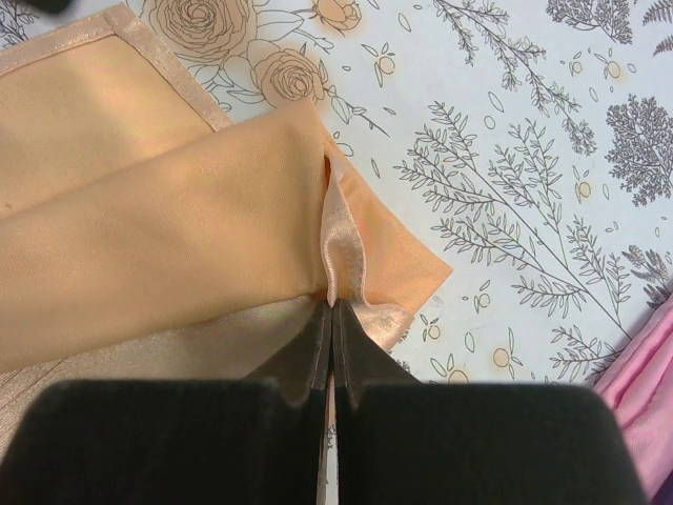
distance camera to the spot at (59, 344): 12.0 centimeters
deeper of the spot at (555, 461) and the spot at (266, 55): the spot at (266, 55)
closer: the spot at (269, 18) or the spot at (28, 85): the spot at (28, 85)
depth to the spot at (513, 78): 19.8 centimeters
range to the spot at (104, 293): 12.5 centimeters
